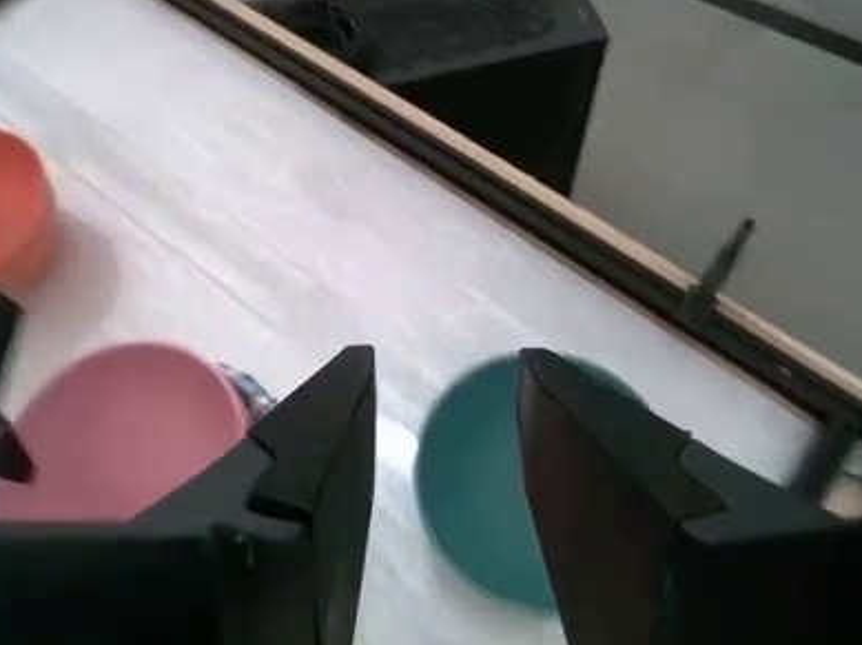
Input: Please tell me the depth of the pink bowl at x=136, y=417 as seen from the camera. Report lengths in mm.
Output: 435 mm
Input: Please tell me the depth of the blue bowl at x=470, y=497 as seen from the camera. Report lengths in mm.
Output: 429 mm
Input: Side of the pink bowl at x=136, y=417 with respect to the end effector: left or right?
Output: left
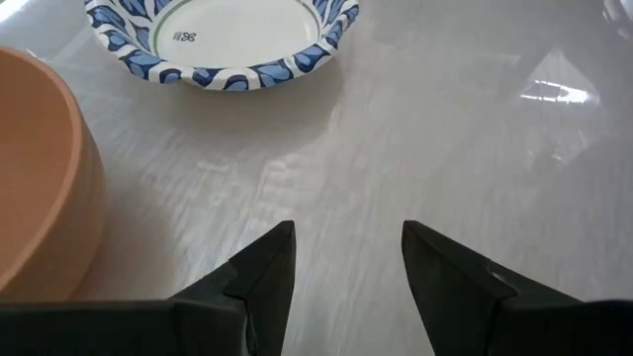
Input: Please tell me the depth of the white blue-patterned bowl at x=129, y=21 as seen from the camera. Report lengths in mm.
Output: 245 mm
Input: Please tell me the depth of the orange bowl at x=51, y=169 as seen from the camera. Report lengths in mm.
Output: 188 mm
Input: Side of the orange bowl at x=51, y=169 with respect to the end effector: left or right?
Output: left
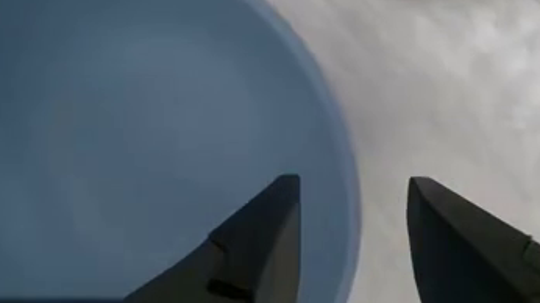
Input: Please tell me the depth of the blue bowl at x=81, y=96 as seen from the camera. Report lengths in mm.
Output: 186 mm
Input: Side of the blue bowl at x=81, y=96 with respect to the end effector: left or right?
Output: left
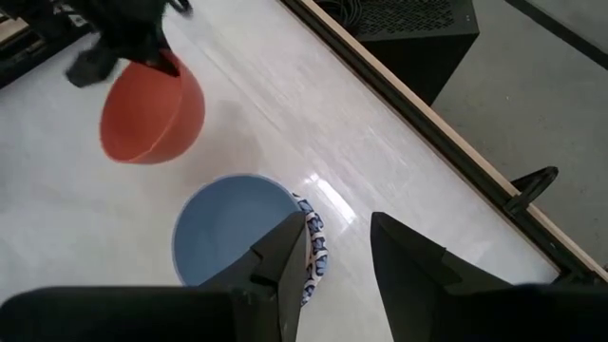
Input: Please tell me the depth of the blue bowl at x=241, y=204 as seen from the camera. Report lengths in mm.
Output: 392 mm
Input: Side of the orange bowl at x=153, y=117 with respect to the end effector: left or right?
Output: left
